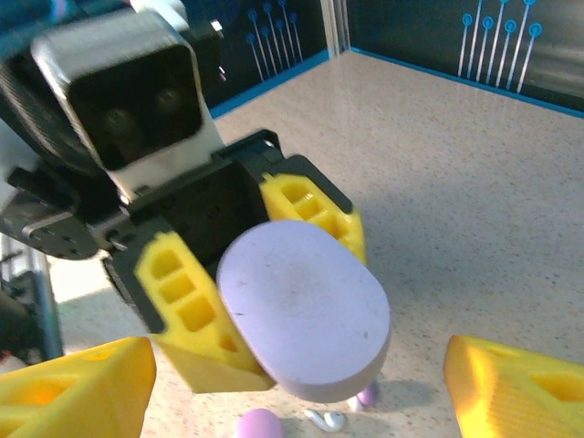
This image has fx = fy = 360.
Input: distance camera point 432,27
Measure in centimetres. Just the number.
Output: 63.8
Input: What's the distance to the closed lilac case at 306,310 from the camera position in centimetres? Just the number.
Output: 10.0
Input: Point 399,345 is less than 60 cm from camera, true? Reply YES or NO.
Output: YES
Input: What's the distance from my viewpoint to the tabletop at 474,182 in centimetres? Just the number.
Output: 44.4
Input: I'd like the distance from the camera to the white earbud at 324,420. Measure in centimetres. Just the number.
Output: 29.5
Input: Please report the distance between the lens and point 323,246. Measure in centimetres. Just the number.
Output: 11.3
